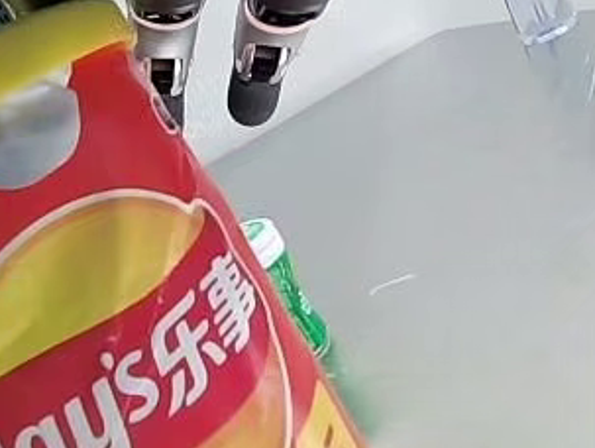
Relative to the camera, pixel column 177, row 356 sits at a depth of 9 centimetres.
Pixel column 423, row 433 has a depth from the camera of 31 centimetres.
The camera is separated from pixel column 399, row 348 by 37 centimetres.
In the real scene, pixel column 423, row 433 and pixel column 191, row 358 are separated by 23 centimetres, point to point.
